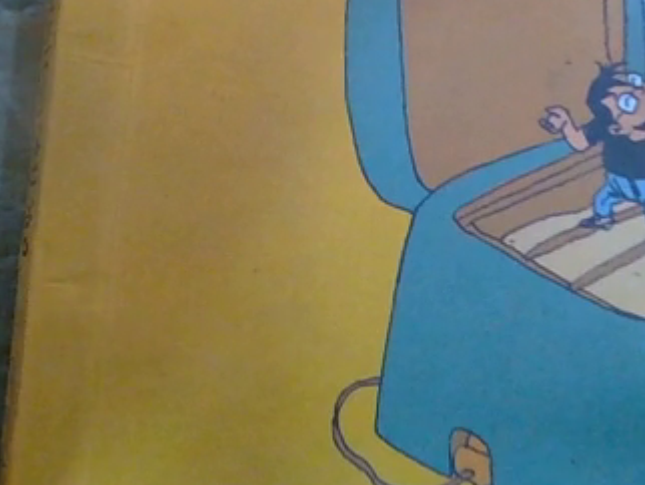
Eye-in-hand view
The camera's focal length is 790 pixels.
Operator: What's the depth of the spot at pixel (265, 351) in this frame? A rough figure will do.
Robot: The depth is 0.10 meters.
Operator: i need the depth for the spot at pixel (553, 435)
A rough figure will do.
Robot: The spot at pixel (553, 435) sits about 0.11 meters away.
Operator: depth of the spot at pixel (171, 441)
A rough figure will do.
Robot: It's about 0.10 meters away.
Operator: In this image, is the spot at pixel (559, 311) over 0.3 meters away from the camera?
Robot: no
Operator: Give me the depth of the spot at pixel (569, 429). A rough figure will do.
Robot: I'd estimate 0.11 meters.
